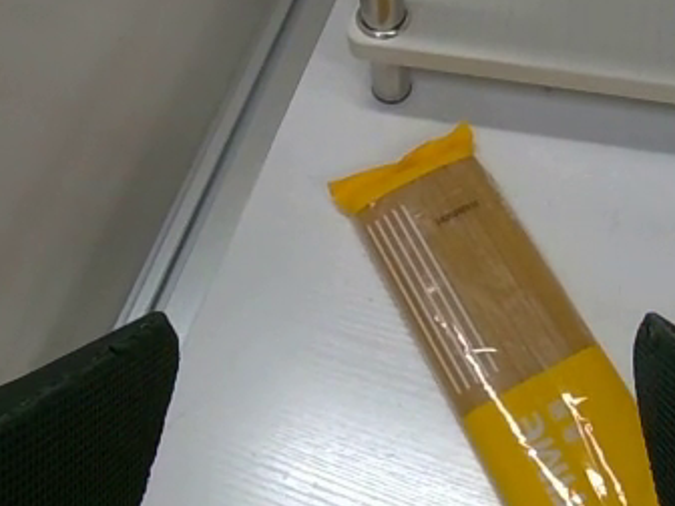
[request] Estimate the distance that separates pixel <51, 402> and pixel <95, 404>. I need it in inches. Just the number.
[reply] 0.5
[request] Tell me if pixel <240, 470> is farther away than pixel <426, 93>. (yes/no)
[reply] no
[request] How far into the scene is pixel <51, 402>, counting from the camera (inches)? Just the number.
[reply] 4.1
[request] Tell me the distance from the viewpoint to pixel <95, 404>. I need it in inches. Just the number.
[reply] 4.7
